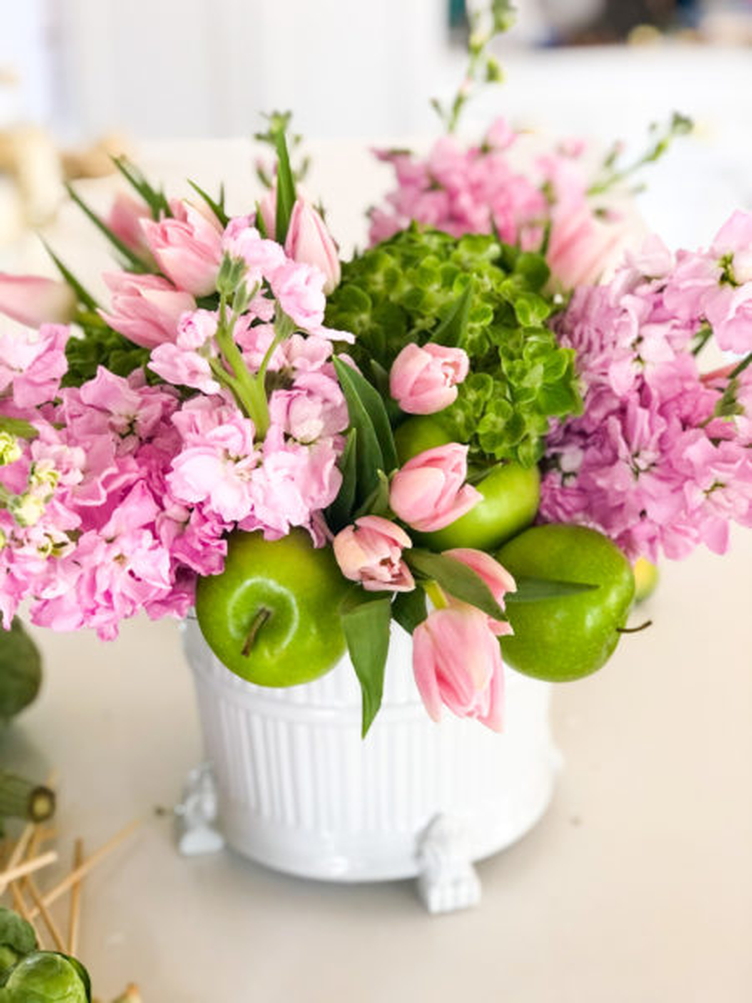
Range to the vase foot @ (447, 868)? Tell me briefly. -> About 962 mm from the camera.
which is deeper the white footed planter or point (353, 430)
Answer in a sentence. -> That's the white footed planter.
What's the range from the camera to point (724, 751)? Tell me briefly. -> Depth: 1076 mm.
